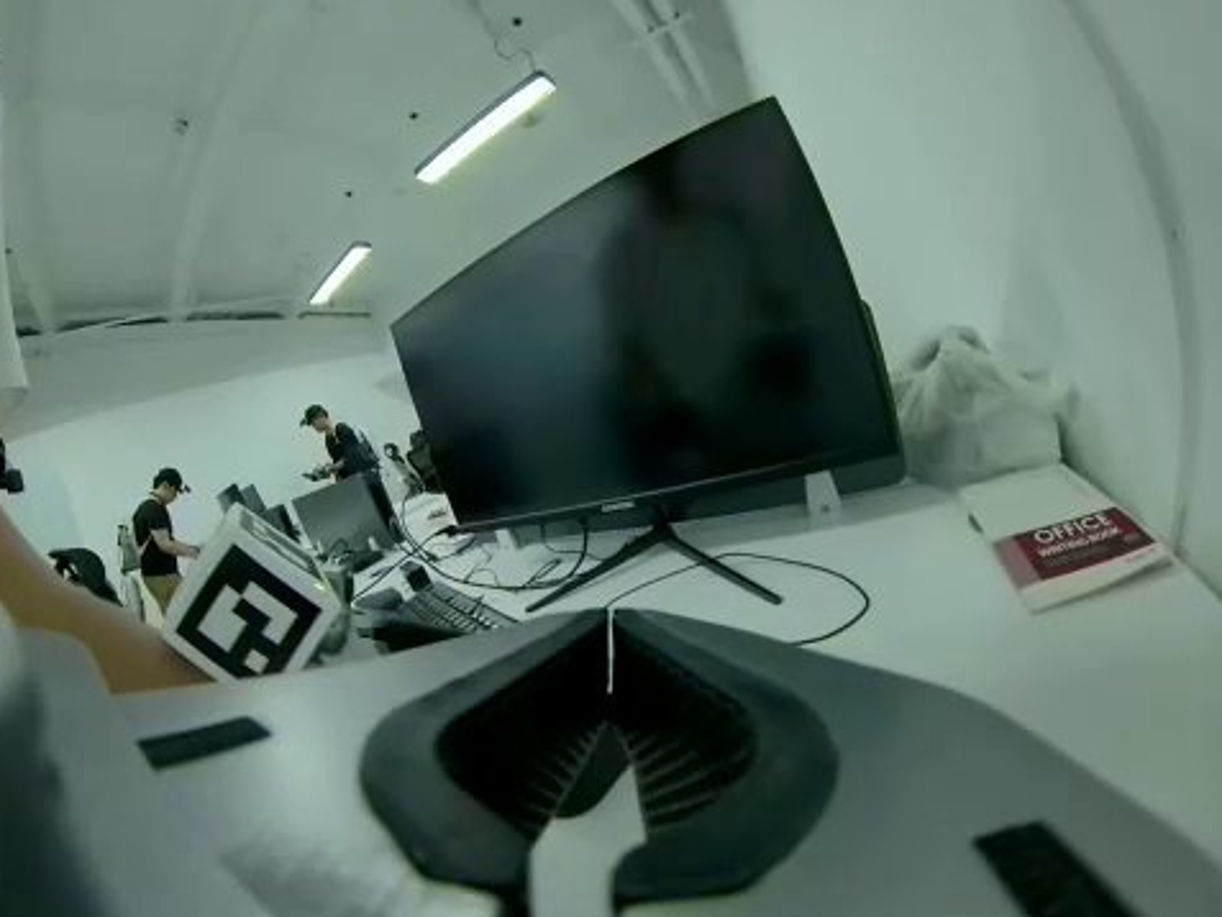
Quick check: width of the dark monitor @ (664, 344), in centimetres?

The dark monitor @ (664, 344) is roughly 35.8 cm across.

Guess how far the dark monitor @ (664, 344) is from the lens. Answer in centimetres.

Relative to the camera, the dark monitor @ (664, 344) sits at a depth of 38.5 cm.

